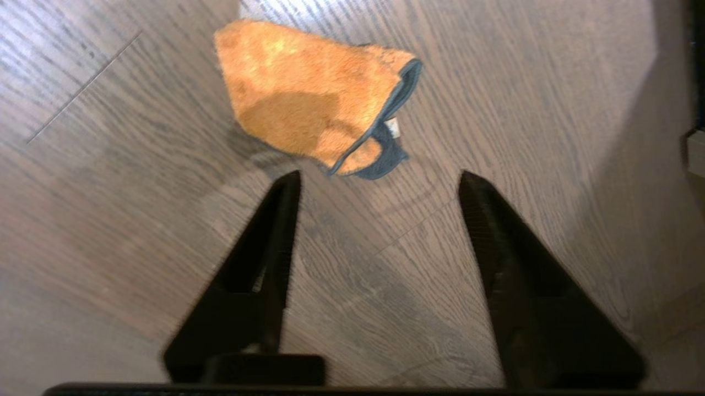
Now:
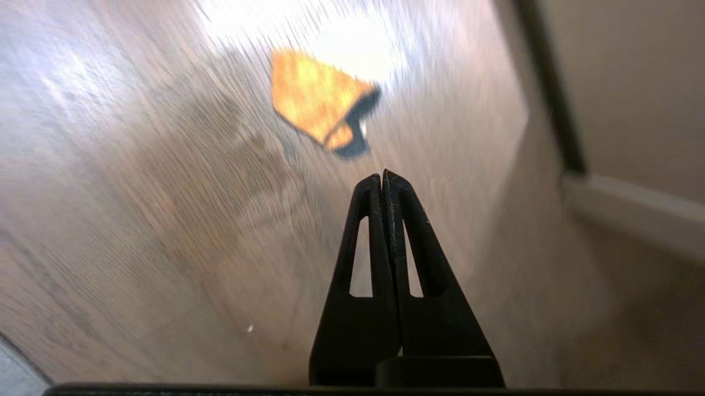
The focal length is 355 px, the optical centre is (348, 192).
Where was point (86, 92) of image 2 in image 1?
out of view
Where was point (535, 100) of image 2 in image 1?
[672, 24]
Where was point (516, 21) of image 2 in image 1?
out of view
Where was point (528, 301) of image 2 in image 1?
[612, 286]
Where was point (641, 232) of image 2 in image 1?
out of view
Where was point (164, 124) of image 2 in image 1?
[70, 184]
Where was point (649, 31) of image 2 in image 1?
out of view
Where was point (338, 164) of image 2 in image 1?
[361, 186]
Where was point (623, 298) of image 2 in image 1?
out of view
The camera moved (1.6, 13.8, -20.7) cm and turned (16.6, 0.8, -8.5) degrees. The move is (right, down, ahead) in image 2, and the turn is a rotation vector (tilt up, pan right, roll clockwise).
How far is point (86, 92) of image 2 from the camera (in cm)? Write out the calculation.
Match in image 1: out of view, so can't triangulate
Depth ≈ 46.6 cm
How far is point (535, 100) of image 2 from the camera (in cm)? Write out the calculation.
Match in image 1: (672, 24)
Lens distortion: too large to triangulate
Depth ≈ 56.9 cm
